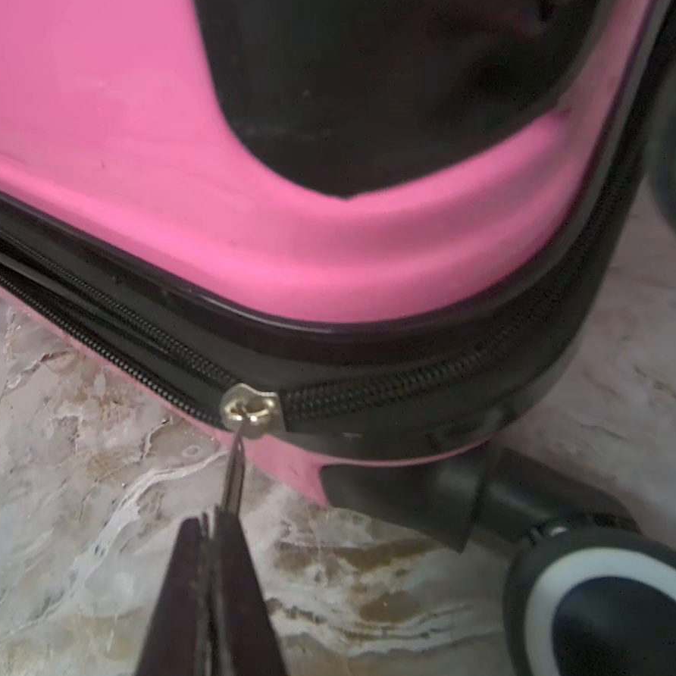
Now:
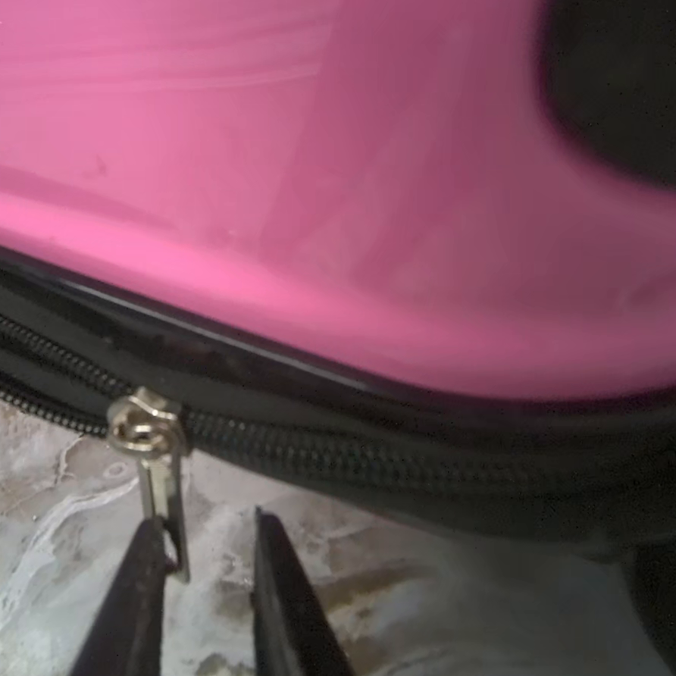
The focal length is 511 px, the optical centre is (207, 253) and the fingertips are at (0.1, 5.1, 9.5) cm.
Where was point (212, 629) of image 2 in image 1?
[270, 579]
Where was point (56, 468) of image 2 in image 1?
[142, 447]
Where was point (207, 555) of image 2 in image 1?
[267, 520]
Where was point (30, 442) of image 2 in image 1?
[121, 426]
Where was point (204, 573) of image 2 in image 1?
[264, 534]
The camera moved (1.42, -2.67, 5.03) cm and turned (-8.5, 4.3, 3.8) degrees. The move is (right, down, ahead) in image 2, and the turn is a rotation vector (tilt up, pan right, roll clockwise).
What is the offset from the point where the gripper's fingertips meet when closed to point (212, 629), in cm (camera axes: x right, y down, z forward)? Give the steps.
In image 1: (270, 579)
Lens distortion: small
Corrected for the turn = (270, 579) rotated by (8.5, -4.3, -3.8) degrees = (245, 476)
Disparity in y = 476 - 629 = -153 px
Pixels from centre = 476 - 253 = 223 px
Depth = (focal length · move down - pixels from centre · move ahead) / disparity = (511 · (-2.67) - 223 · 5.03) / (-153) = (-1364.37 - 1121.69) / (-153) = -2486.06 / (-153) = 16.2 cm
Right of the camera ≈ 0.1 cm
Down from the camera ≈ 11.1 cm
Offset = (right, down, depth) - fingertips = (0.1, 11.1, 16.2) - (0.1, 5.1, 9.5) = (0.0, 6.0, 6.7) cm
Between the fingers? no
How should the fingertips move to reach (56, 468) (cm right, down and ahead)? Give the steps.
In image 1: (142, 447)
Lens distortion: small
Corrected for the turn = (142, 447) rotated by (8.5, -4.3, -3.8) degrees = (116, 371)
Disparity in y = 371 - 468 = -97 px
Pixels from centre = 371 - 253 = 118 px
Depth = (focal length · move down - pixels from centre · move ahead) / disparity = (511 · (-2.67) - 118 · 5.03) / (-97) = (-1364.37 - 593.54) / (-97) = -1957.91 / (-97) = 20.2 cm
Right of the camera ≈ -6.0 cm
Down from the camera ≈ 7.9 cm
Offset = (right, down, depth) - fingertips = (-6.0, 7.9, 20.2) - (0.1, 5.1, 9.5) = (-6.1, 2.8, 10.7) cm
Between the fingers? no
